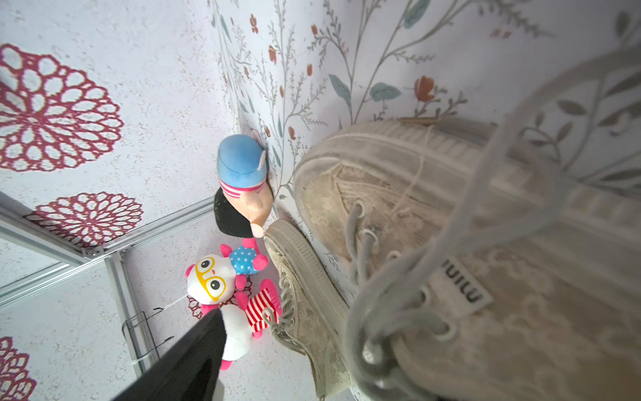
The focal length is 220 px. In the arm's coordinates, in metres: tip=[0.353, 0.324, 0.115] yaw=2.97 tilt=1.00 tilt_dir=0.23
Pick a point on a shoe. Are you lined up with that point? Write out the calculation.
Shoe: pixel (308, 330)
Spot straight below the gripper: (452, 219)
Error right in the picture: about -0.058 m
Error up in the picture: about -0.233 m
Picture right, in the arm's axes = (cos(yaw), sin(yaw)) = (cos(2.97), sin(2.97)) = (-0.985, 0.171)
Picture up, in the arm's axes = (-sin(yaw), cos(yaw)) = (-0.171, -0.985)
Move = error right * picture right + error up * picture up = -0.058 * (-0.985, 0.171) + (-0.233) * (-0.171, -0.985) = (0.097, 0.220) m
Goal = tip + move = (0.353, 0.324) + (0.097, 0.220) = (0.450, 0.544) m
Length of the move = sqrt(0.097^2 + 0.220^2) = 0.240 m
Lined up (within 0.02 m)? 0.240 >= 0.02, so no
